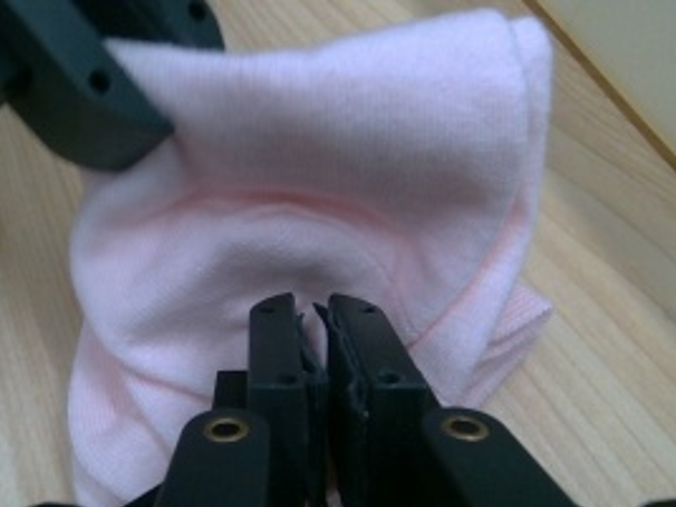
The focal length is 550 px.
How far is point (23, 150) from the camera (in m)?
0.141
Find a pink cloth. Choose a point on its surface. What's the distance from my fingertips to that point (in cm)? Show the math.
Where the fingertips would meet: pixel (307, 334), depth ≈ 11.2 cm
Pink cloth: pixel (341, 180), depth ≈ 7.8 cm
Ahead = object depth - fingertip depth = 7.8 - 11.2 = -3.4 cm
Right of the fingertips ≈ 0.2 cm
Down from the fingertips ≈ -2.4 cm
Straight-line distance = √(ahead² + right² + down²) = √((-3.4)² + 0.2² + (-2.4)²) = 4.2 cm
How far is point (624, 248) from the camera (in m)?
0.144
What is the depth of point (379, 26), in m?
0.179
